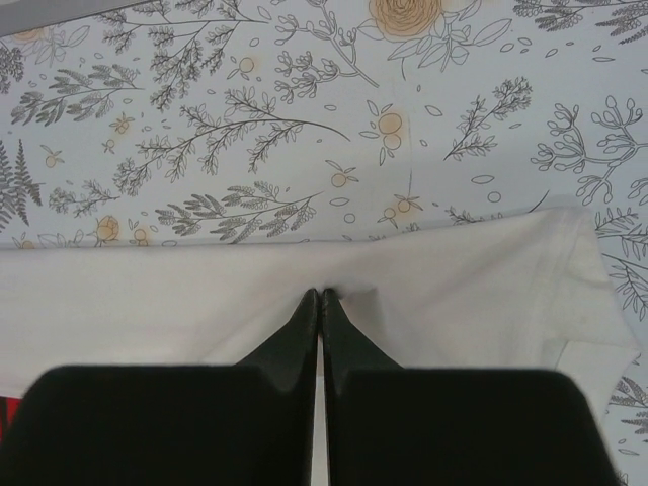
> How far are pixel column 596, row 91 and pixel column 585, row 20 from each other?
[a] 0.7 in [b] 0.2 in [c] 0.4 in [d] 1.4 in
[d] 1.4 in
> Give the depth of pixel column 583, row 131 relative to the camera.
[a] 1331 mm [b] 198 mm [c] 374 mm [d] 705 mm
[b] 198 mm
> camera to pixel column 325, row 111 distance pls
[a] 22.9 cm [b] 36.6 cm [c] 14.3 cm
[a] 22.9 cm
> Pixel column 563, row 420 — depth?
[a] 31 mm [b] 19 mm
[a] 31 mm
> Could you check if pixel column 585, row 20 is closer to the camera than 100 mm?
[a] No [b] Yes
[a] No
